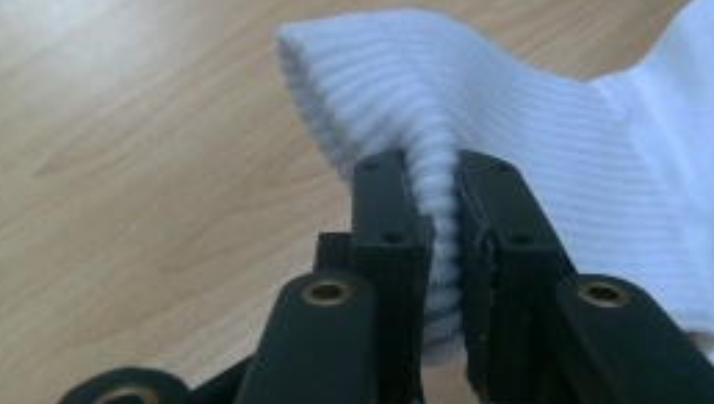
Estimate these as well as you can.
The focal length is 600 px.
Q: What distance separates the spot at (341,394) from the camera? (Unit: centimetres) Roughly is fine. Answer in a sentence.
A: Seen from the camera, the spot at (341,394) lies at a depth of 6cm.
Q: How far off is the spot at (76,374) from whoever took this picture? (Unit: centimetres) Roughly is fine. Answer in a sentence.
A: Along the camera's viewing axis, the spot at (76,374) is 16cm out.
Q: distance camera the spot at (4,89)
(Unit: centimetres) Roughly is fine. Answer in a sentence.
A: From where the picture was taken, the spot at (4,89) is about 21cm away.
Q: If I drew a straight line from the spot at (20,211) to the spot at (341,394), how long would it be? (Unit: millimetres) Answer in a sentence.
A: As the crow flies, the spot at (20,211) to the spot at (341,394) is 161mm.
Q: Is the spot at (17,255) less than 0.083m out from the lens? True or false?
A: False
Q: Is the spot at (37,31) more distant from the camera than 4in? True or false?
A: True
